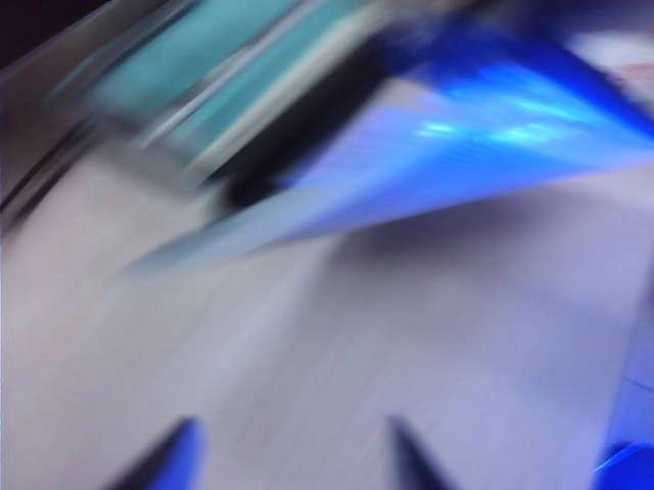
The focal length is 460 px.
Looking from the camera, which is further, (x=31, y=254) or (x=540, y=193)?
(x=31, y=254)

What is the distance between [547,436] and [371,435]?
4.41 inches

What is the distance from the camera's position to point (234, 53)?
1.443 ft

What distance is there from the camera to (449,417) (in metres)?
0.313

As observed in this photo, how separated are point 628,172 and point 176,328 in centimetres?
41.8

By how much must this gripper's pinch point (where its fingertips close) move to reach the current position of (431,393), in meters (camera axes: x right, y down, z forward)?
(0.076, 0.065, 0.229)

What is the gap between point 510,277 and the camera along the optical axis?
14.54 inches

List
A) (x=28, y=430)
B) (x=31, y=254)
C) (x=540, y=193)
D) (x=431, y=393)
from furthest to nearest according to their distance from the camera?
(x=31, y=254)
(x=540, y=193)
(x=28, y=430)
(x=431, y=393)

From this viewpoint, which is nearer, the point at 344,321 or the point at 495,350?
the point at 495,350

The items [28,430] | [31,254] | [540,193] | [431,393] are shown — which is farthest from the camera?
[31,254]

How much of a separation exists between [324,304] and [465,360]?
11.7 centimetres

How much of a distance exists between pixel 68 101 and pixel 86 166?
74 millimetres

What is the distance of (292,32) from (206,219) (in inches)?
8.14

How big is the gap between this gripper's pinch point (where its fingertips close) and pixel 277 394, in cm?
25.7

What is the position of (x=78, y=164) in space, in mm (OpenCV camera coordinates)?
(-293, -93, 531)

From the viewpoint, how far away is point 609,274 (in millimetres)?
358

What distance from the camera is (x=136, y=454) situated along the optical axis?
1.081 ft

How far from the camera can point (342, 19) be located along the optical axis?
1.653ft

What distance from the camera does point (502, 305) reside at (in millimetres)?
356

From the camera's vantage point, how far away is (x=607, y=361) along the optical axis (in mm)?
320

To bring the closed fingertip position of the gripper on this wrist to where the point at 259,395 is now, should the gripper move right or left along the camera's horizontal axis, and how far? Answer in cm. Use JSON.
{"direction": "left", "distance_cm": 4.7}

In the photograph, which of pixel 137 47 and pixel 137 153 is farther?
pixel 137 47

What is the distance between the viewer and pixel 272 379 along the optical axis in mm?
348

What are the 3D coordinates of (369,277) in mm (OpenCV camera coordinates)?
(28, 26, 388)

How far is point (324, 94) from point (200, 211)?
185 mm

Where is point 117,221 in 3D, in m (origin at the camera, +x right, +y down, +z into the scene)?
(-0.221, -0.026, 0.471)

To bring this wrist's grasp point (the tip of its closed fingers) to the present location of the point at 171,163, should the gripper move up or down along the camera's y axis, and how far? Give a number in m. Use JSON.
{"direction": "up", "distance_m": 0.110}
